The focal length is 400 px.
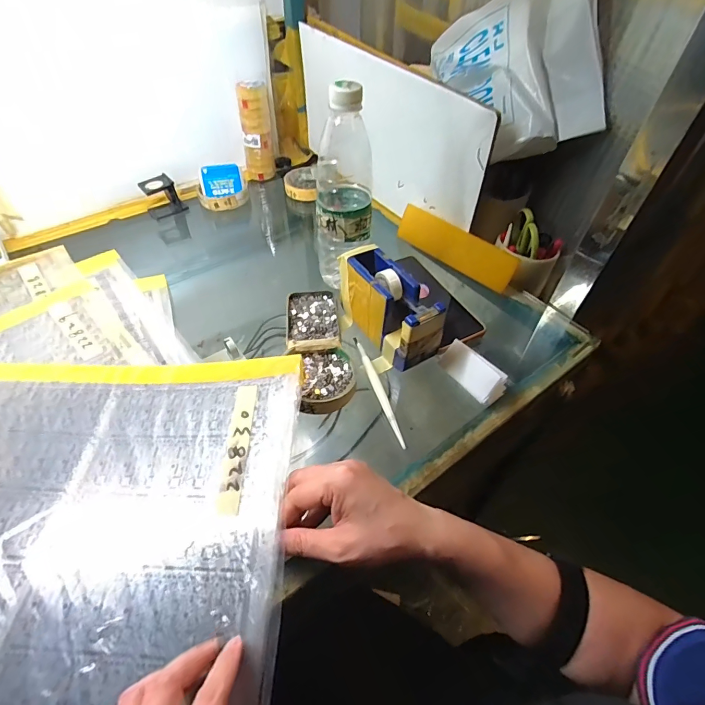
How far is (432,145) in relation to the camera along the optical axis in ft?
1.774

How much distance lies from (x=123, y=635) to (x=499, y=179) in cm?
65.7

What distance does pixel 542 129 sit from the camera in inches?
18.34

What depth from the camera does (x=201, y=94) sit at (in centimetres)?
80.0

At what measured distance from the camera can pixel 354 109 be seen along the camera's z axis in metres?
0.399

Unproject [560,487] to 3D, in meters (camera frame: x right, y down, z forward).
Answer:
(0.535, 0.348, 1.041)

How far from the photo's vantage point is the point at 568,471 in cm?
102.2

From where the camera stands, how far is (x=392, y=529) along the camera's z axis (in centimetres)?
28.8

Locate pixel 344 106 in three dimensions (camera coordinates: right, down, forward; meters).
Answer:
(-0.008, -0.239, 0.393)

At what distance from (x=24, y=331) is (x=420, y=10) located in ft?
2.440

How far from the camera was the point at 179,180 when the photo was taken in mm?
838

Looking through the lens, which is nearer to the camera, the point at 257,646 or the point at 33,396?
the point at 257,646

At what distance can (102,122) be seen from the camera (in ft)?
2.529

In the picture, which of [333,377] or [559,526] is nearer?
[333,377]

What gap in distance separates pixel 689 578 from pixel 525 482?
380 millimetres

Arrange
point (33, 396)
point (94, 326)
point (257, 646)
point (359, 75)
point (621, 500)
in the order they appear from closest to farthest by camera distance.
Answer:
point (257, 646)
point (33, 396)
point (94, 326)
point (359, 75)
point (621, 500)

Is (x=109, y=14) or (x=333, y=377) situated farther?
(x=109, y=14)

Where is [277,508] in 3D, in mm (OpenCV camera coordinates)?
(-58, 120, 311)

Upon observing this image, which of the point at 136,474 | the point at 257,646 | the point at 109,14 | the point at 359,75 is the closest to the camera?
the point at 257,646

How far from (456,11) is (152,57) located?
0.569 meters

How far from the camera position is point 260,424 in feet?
1.173

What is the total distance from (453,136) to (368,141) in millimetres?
183

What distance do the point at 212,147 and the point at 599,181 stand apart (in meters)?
0.715
